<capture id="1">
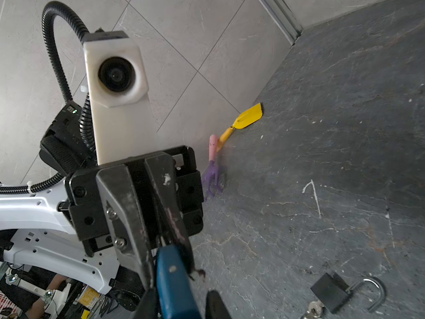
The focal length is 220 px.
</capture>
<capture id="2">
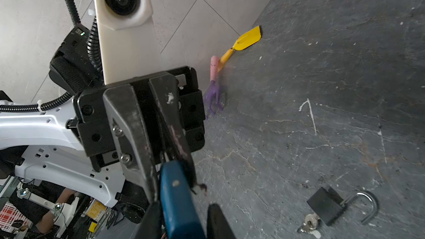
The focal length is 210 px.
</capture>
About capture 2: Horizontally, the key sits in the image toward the right.
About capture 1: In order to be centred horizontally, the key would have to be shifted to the left.
